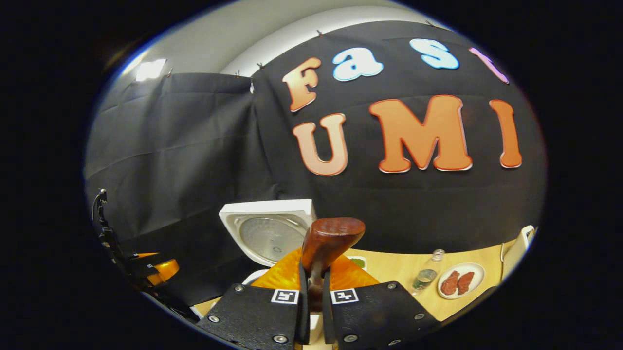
camera-to-reddish-brown wooden spoon at [325, 243] distance: 3.0in
est. distance the reddish-brown wooden spoon at [325, 243] to pixel [412, 222]: 25.5in
pixel [295, 135] distance from lens: 32.2in
